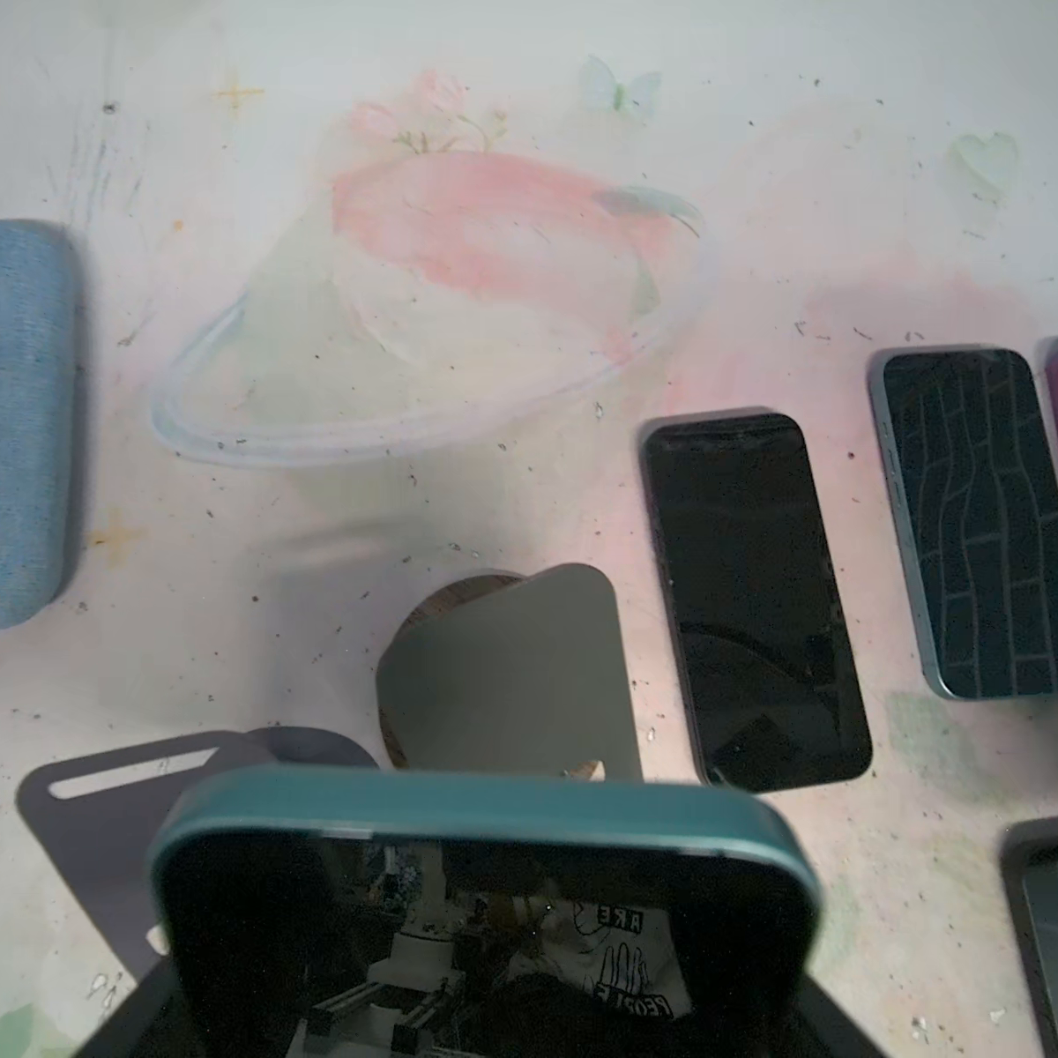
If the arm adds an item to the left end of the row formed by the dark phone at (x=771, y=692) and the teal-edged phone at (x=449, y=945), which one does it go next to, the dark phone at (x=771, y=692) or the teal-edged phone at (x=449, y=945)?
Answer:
The teal-edged phone
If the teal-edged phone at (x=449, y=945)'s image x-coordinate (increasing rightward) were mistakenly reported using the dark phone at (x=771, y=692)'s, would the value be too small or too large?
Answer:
Too large
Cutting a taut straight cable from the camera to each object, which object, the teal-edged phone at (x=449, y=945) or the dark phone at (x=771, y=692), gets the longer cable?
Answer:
The dark phone
